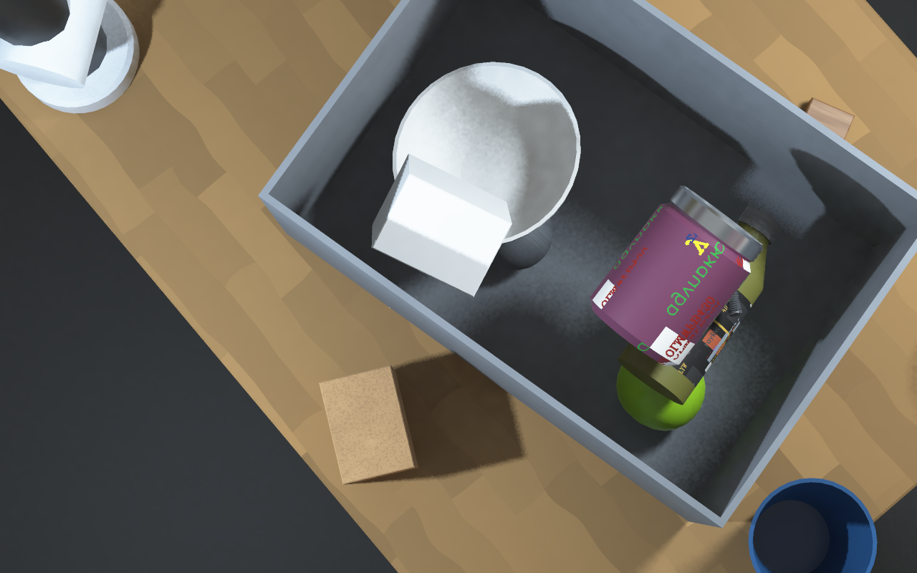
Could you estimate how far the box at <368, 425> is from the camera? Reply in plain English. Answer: It's about 1.53 metres away.
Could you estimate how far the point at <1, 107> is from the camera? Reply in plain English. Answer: It's 2.43 metres away.
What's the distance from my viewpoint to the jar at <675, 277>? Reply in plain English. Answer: Roughly 1.42 metres.
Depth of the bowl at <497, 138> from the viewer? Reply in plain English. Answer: 1.60 metres, roughly.
